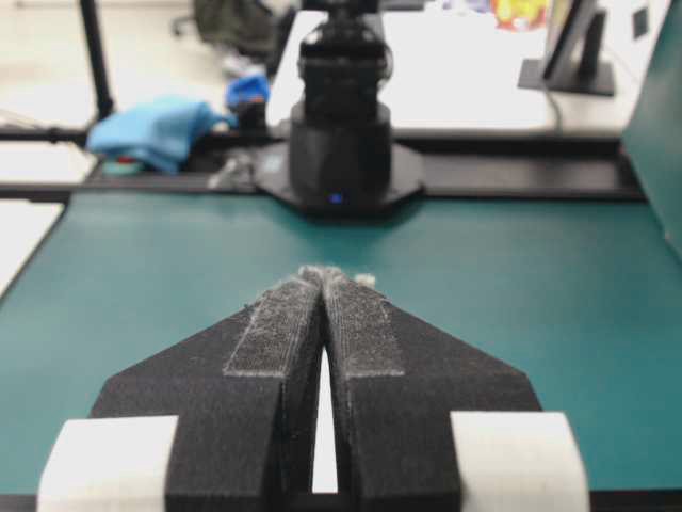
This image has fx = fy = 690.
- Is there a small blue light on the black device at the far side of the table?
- Yes, a small blue light is showing on its base.
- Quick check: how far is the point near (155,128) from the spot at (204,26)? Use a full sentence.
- The Euclidean distance from the point near (155,128) to the spot at (204,26) measures 314.5 cm.
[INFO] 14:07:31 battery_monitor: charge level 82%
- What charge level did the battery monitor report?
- The battery monitor reported a charge level of 82%.
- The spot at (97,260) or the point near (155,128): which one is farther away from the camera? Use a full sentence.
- Between the spot at (97,260) and the point near (155,128), the one lying at greater depth is the point near (155,128).
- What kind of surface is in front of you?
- It is a flat, dark green tabletop with a black frame along its far edge.
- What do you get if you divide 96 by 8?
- Dividing 96 by 8 gives 12.
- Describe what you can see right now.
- My dark gripper fingers are closed together over a green work surface, with a black robot-like base at the far edge and a blurry white table and some clutter behind it.
